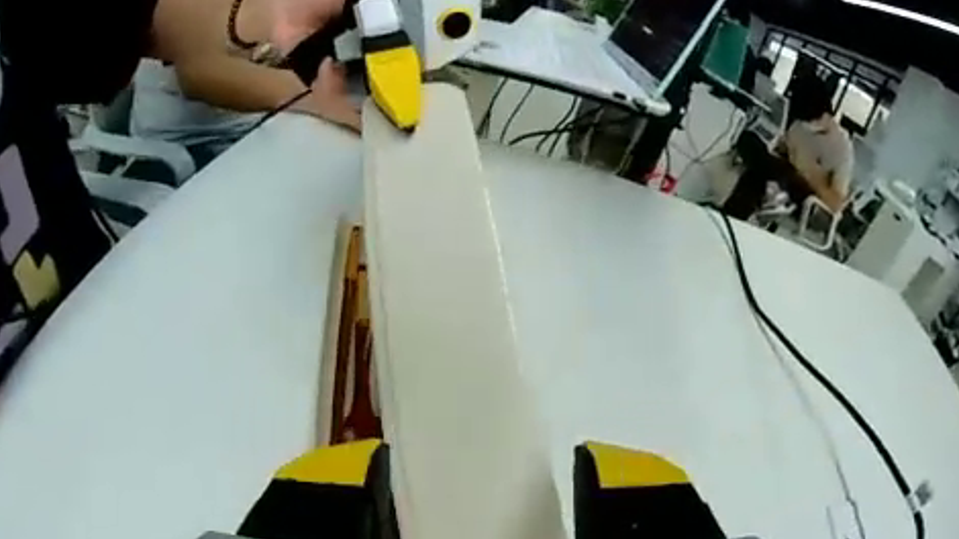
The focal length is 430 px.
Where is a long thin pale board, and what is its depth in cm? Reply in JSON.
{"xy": [478, 509], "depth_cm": 10.6}
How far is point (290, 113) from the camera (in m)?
0.472
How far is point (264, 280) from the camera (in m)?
0.261
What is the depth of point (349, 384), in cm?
21.3
